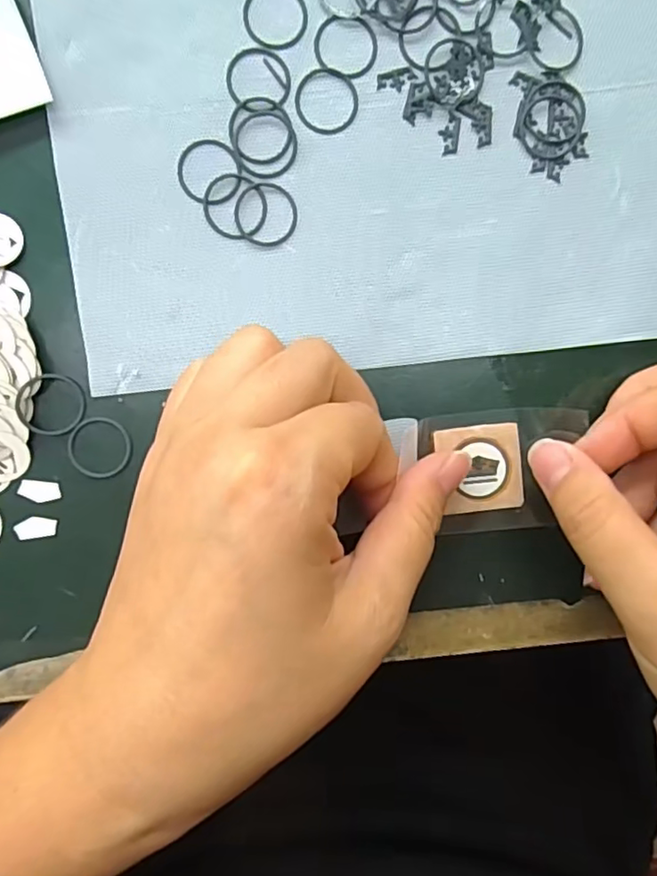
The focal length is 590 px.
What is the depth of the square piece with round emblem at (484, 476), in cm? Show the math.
Edges: (473, 425), (482, 512)
Physical span ≈ 3.0 cm
Apparent span = √((482 - 473)² + (512 - 425)²) = 87 px
Distance from the camera = focal length · physical span / apparent span = 590 · 3.0 / 87 = 20.3 cm
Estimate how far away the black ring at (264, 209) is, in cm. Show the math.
Edges: (265, 182), (265, 248)
Physical span ≈ 2.2 cm
Apparent span = 248 - 182 = 66 px
Distance from the camera = focal length · physical span / apparent span = 590 · 2.2 / 66 = 19.7 cm
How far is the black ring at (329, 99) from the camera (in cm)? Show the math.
Edges: (326, 68), (326, 135)
Physical span ≈ 2.2 cm
Apparent span = 135 - 68 = 67 px
Distance from the camera = focal length · physical span / apparent span = 590 · 2.2 / 67 = 19.4 cm
